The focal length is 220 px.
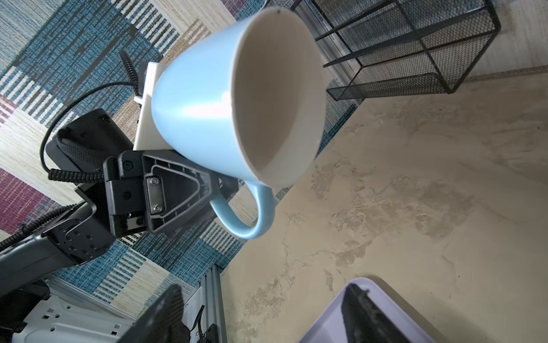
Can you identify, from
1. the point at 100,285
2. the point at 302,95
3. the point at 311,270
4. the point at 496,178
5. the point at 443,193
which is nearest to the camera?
the point at 302,95

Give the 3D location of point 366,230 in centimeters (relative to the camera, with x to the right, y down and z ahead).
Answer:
(16.5, 10.0, 40.8)

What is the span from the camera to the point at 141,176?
0.18 metres

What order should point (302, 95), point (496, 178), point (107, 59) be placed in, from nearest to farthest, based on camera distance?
point (302, 95) < point (496, 178) < point (107, 59)

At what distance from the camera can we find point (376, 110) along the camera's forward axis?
2.060 ft

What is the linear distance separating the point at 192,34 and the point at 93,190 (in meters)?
0.51

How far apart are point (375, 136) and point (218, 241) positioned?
0.56 meters

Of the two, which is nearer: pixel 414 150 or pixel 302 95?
pixel 302 95

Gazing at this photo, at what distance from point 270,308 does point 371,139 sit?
432 millimetres

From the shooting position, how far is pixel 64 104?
534 mm

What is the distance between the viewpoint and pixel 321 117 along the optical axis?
5.31 inches

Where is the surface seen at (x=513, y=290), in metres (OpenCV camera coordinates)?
(0.244, 0.114, 0.240)

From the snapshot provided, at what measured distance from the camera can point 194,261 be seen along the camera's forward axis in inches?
28.72

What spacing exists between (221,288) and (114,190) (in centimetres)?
56.6

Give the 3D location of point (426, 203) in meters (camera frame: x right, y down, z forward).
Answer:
(0.239, 0.047, 0.363)

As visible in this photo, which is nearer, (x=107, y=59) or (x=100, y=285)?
(x=107, y=59)

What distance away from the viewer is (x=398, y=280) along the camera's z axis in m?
0.32

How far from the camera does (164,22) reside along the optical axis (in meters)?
0.57

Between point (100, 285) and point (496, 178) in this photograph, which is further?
point (100, 285)

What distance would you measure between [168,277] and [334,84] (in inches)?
31.72

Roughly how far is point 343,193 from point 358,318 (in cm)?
45.1

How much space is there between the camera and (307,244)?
1.620 ft

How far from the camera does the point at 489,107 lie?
0.39 m
